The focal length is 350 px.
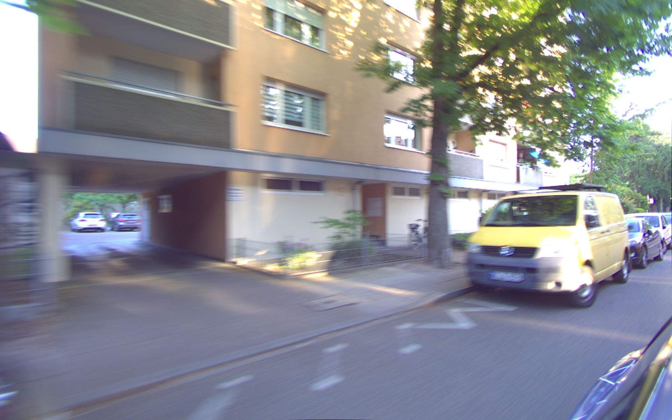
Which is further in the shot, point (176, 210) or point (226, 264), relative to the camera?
point (176, 210)

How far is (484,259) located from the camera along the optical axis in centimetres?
604

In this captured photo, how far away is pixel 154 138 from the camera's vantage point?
25.3ft

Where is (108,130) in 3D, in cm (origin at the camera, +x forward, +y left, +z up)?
(742, 476, 155)

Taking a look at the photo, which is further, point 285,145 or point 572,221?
point 285,145

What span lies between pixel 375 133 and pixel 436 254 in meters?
5.70

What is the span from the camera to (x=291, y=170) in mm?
9972

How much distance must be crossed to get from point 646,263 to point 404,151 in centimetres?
825

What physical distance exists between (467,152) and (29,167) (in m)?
17.8

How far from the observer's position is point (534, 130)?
45.0 feet

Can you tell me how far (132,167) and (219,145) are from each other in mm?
2540

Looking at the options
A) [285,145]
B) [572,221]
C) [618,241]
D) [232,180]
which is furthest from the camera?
[285,145]

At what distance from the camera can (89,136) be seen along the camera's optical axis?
6.94m

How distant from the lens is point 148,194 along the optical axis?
1719 centimetres

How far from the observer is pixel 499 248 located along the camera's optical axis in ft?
20.0

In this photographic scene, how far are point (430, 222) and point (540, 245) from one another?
3918 millimetres

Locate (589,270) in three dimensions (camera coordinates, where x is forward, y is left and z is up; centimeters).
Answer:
(558, -415, -99)

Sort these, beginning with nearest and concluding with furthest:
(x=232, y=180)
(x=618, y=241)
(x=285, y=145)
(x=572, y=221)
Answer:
1. (x=572, y=221)
2. (x=618, y=241)
3. (x=232, y=180)
4. (x=285, y=145)

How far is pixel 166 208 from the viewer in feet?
48.7

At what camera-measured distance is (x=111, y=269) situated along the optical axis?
853cm

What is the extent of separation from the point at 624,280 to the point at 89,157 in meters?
11.9

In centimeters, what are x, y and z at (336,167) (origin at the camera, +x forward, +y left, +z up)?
(1108, -17, 119)

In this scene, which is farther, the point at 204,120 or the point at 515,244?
the point at 204,120
